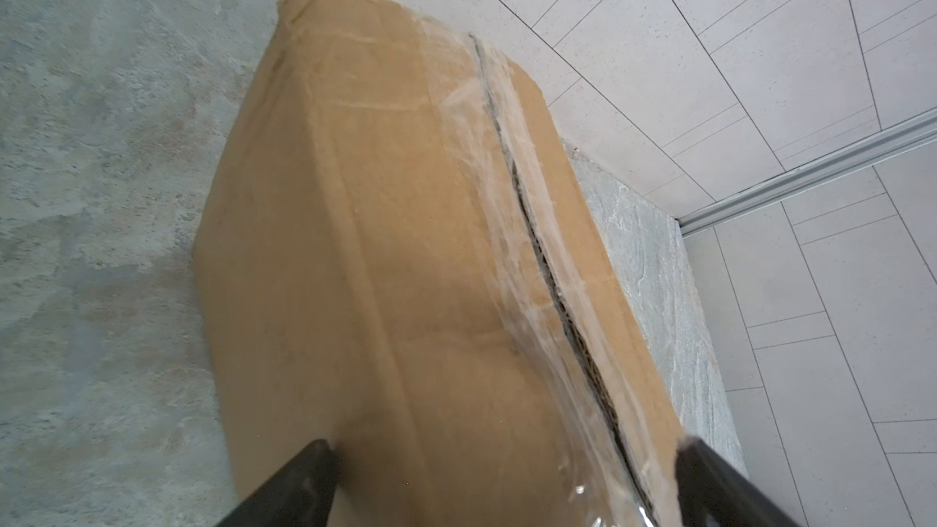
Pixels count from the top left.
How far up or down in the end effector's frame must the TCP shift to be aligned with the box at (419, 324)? Up by 1.2in
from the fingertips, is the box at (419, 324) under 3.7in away Yes
